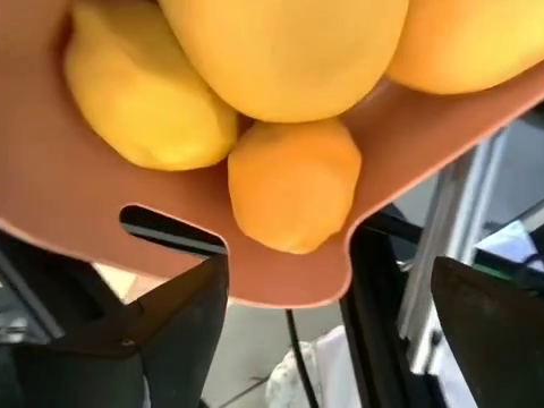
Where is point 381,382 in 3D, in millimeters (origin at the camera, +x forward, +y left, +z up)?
(177, -54, -88)

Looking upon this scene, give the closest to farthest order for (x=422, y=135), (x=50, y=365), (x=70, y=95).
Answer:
(x=50, y=365), (x=70, y=95), (x=422, y=135)

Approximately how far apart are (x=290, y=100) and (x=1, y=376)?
8.6 centimetres

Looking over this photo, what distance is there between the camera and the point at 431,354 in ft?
0.581

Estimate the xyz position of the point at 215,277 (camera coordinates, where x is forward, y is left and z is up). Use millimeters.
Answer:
(92, 14, -18)

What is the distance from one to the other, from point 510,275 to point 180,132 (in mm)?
325

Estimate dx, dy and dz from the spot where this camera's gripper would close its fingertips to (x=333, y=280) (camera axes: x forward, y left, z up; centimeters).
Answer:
(5.4, -1.3, -1.4)

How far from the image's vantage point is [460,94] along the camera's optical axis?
138 millimetres

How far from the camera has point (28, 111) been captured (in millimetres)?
112

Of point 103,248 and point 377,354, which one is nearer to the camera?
point 103,248

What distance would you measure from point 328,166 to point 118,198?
80 mm

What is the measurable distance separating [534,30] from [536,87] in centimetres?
2.6

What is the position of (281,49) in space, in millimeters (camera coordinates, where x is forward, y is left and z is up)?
(89, -2, 37)

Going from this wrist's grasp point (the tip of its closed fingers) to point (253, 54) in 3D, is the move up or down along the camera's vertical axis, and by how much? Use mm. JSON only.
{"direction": "up", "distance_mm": 57}

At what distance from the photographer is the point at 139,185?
14.8 centimetres

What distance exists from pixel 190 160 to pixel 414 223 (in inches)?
5.62

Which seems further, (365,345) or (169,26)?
(365,345)

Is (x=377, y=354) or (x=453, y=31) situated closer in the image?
(x=453, y=31)

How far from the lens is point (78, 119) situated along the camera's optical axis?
130mm

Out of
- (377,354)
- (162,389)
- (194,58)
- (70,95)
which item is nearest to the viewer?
(162,389)

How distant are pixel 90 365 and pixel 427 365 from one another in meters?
0.176

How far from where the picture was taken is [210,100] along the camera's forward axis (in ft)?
0.395

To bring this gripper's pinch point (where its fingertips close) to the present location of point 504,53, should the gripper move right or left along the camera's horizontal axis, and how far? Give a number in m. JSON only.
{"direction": "right", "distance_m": 0.054}

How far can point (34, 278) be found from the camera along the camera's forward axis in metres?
0.122

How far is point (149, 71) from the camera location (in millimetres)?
111

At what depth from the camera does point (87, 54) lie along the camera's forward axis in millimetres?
112

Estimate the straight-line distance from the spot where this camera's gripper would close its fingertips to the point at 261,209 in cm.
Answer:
3.8
